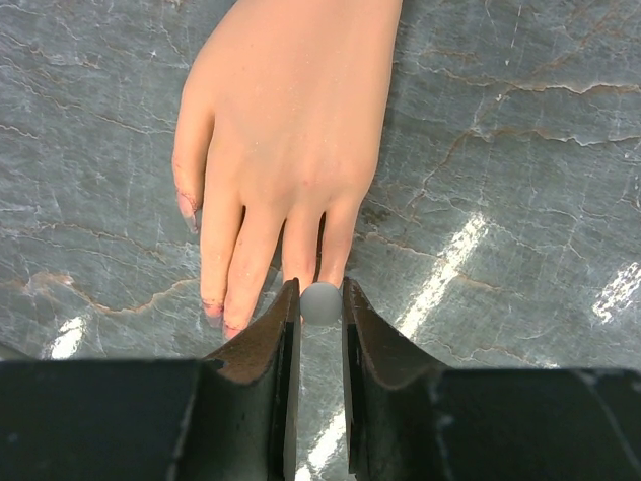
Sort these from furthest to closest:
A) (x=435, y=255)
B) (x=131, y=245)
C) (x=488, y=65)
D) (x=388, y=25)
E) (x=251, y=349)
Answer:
(x=131, y=245) > (x=435, y=255) > (x=488, y=65) > (x=388, y=25) > (x=251, y=349)

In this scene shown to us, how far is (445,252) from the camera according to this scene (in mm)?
192

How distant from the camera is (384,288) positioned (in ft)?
0.663

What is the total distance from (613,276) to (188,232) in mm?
211

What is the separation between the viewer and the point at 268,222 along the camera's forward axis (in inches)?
6.69

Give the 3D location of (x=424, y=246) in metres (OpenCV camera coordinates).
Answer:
(0.051, 0.003, 0.193)

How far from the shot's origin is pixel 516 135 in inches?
6.83

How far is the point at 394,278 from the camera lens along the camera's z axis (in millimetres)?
200

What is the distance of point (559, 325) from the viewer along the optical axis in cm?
19.5

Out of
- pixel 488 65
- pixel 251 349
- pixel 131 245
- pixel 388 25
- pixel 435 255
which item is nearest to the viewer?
pixel 251 349

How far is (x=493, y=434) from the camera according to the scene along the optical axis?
3.1 centimetres

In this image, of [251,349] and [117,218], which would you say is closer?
[251,349]

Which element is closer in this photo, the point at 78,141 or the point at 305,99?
the point at 305,99

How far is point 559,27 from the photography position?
160 millimetres

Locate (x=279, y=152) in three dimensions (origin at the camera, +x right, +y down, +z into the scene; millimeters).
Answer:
(-16, -34, 154)

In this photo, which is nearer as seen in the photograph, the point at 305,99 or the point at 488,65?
the point at 305,99

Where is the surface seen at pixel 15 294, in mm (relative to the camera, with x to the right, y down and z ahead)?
(-180, 32, 235)

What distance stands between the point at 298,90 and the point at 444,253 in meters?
0.103

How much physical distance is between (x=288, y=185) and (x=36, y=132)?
14.5 centimetres

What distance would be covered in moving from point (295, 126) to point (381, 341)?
0.301ft

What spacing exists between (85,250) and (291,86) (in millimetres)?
153

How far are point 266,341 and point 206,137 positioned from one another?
0.108 m

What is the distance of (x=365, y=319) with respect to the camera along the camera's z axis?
106mm
